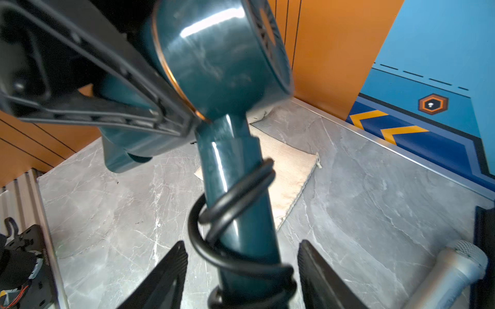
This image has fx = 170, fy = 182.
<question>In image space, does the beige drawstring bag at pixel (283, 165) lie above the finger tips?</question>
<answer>Yes.</answer>
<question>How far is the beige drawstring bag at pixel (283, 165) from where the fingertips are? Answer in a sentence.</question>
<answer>The Euclidean distance from the gripper fingertips to the beige drawstring bag at pixel (283, 165) is 35.9 cm.</answer>
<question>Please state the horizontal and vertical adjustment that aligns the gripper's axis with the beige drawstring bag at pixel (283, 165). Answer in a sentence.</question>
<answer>Aligning the claw with the beige drawstring bag at pixel (283, 165) in the gripper frame takes 10.3 cm to the right and 13.9 cm down.</answer>
